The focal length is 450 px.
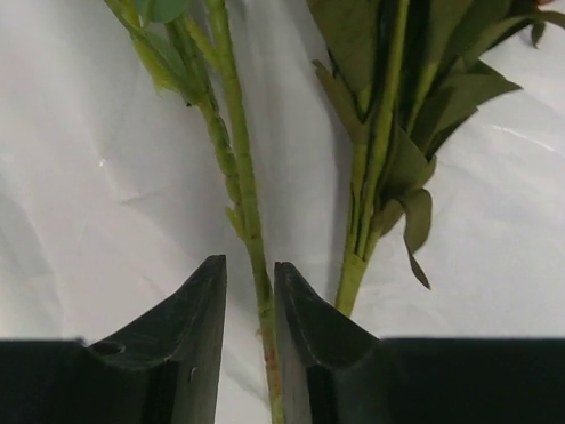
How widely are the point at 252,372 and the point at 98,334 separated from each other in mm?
65

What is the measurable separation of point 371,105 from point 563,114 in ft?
0.213

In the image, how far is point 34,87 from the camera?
0.145 metres

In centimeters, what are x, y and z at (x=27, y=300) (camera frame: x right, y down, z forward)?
(-10.3, 3.5, 17.3)

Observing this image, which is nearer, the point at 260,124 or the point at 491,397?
the point at 491,397

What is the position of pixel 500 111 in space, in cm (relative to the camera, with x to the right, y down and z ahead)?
(6.7, -3.1, 14.1)

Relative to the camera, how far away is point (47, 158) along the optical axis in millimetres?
155

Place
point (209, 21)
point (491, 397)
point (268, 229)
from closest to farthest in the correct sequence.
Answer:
point (491, 397)
point (209, 21)
point (268, 229)

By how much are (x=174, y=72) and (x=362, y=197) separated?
66 millimetres

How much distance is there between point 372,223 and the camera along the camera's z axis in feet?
0.448

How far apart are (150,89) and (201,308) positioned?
8.1 centimetres

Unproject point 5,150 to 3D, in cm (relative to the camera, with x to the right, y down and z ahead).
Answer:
(-10.0, -2.2, 15.4)

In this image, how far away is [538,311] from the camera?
15.9 centimetres

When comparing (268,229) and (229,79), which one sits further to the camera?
(268,229)

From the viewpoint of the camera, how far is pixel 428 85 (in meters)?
0.116

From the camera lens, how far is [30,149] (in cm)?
15.4

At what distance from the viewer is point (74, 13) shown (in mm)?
137

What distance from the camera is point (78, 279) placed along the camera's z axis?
0.170 metres

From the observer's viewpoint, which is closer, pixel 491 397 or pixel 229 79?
pixel 491 397

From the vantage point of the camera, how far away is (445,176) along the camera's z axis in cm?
14.7

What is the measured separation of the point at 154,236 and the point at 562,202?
0.138 meters

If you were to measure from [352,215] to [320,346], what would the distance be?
0.221ft

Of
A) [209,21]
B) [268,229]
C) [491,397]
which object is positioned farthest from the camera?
[268,229]
